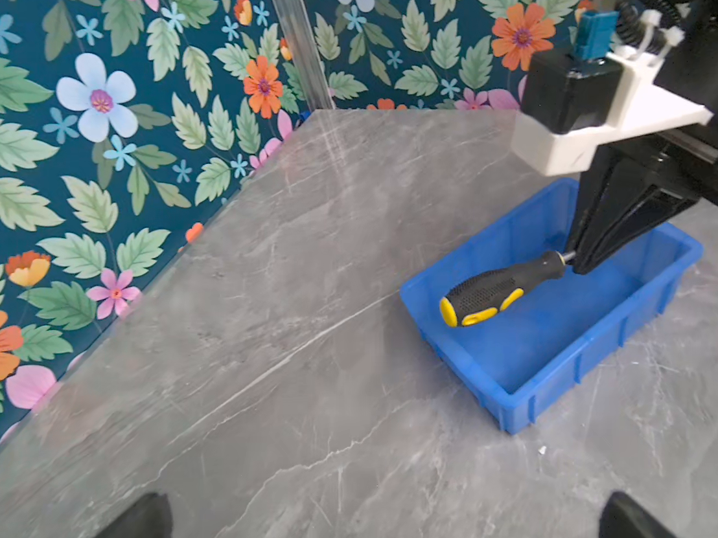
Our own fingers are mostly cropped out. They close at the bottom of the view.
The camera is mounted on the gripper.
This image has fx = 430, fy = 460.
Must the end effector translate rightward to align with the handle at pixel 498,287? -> yes
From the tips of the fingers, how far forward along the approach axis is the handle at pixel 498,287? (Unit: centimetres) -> around 16.6 cm
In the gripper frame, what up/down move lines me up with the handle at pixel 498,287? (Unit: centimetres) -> 3.8 cm down
